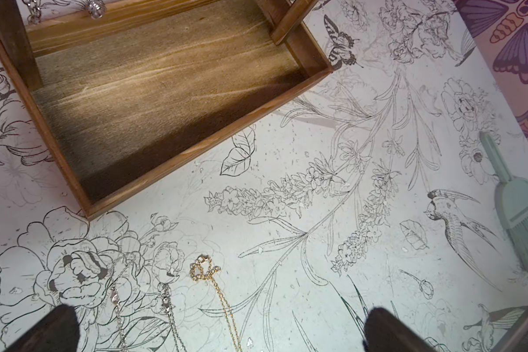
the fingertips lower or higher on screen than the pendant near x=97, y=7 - lower
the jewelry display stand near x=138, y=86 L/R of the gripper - left
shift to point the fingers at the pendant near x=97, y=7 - 106 mm left, 81 mm up
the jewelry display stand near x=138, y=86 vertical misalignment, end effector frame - 15 mm up
